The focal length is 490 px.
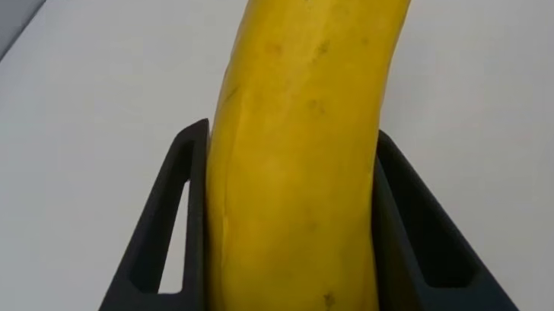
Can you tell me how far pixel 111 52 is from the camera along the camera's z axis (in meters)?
0.343

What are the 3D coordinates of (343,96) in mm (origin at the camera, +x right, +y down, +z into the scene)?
(11, -10, 84)

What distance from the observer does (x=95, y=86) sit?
340mm

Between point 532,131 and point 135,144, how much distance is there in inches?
9.69

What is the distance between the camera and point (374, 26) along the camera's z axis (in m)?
0.086

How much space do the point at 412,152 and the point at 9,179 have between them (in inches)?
10.71

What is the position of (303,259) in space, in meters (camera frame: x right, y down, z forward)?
(0.004, 0.017, 0.082)

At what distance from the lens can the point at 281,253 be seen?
0.267 feet

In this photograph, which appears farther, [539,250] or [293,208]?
[539,250]

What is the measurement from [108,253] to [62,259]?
0.033 meters

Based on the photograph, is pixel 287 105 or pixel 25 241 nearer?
pixel 287 105

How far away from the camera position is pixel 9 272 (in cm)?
31.8

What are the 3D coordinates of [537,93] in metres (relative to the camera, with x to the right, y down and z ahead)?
(0.153, -0.036, 0.301)

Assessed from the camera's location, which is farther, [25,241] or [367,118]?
[25,241]

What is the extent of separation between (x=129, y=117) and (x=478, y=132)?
22.3 cm

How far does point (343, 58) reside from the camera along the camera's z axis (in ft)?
0.274

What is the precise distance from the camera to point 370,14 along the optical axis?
0.280ft

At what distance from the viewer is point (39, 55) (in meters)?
0.348

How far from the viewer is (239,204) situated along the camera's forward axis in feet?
0.271

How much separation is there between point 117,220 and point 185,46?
12.8cm

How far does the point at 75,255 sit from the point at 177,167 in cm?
24.6
